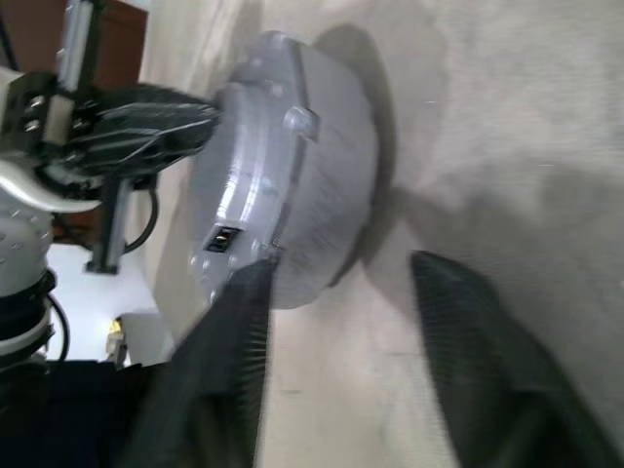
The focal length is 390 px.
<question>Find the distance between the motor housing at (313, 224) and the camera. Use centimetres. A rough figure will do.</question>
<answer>The motor housing at (313, 224) sits about 11 cm away.</answer>
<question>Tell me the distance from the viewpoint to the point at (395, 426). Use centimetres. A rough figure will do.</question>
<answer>Looks like 12 cm.</answer>
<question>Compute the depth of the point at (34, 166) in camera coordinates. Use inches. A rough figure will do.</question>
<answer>Approximately 6 in.</answer>
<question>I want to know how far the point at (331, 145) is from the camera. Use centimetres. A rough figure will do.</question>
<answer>Roughly 10 cm from the viewpoint.</answer>
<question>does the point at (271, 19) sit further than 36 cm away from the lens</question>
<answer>No.</answer>
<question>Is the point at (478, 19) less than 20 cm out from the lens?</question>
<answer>Yes.</answer>
